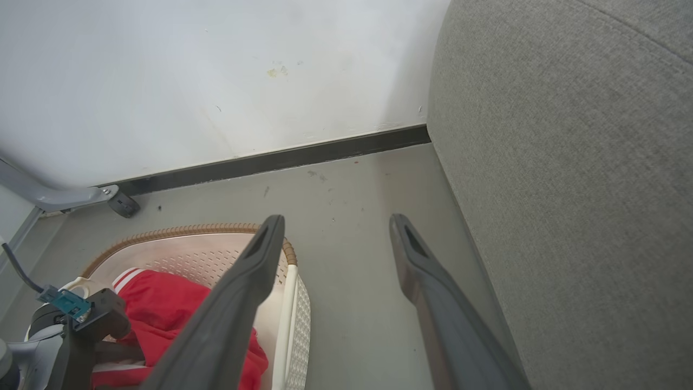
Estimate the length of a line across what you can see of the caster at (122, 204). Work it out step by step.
Real size: about 5.5 cm
Edge pixels: (114, 196), (134, 214)
Size in the image = sqrt((134 - 114)^2 + (214 - 196)^2) = 27 px
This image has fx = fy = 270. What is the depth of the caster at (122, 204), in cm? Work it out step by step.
Depth = focal length * real size / size in the image = 270 * 5.5 / 27 = 55.0 cm
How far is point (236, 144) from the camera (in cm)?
53.3
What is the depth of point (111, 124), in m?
0.477
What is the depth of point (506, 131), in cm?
20.5
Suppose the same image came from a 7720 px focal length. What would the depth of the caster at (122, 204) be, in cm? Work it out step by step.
Depth = focal length * real size / size in the image = 7720 * 5.5 / 27 = 1572.6 cm
